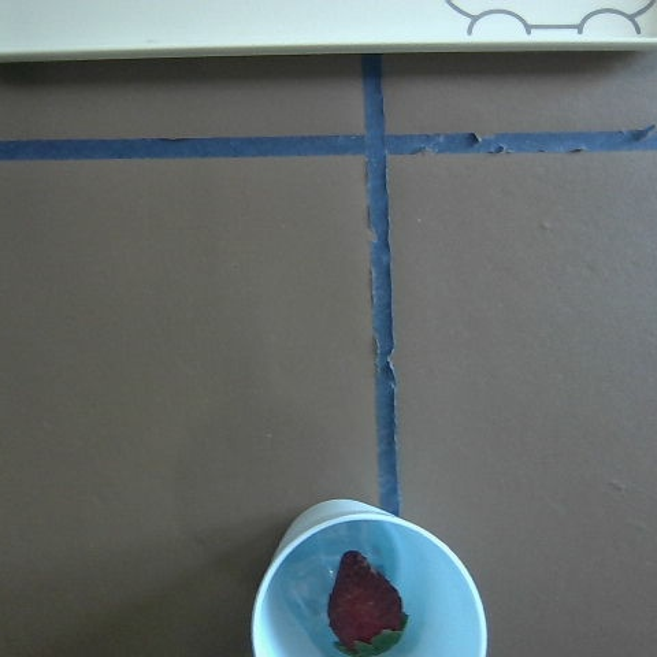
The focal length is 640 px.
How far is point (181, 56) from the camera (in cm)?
30.6
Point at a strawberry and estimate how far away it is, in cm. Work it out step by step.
Position in the image: (366, 616)
Opposite edges: (330, 596), (407, 619)
Apparent span = sqrt((407 - 330)^2 + (619 - 596)^2) = 80 px
Physical span ≈ 3.3 cm
Depth = focal length * physical span / apparent span = 640 * 3.3 / 80 = 26.4 cm
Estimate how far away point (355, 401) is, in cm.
29.8
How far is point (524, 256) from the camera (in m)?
0.303
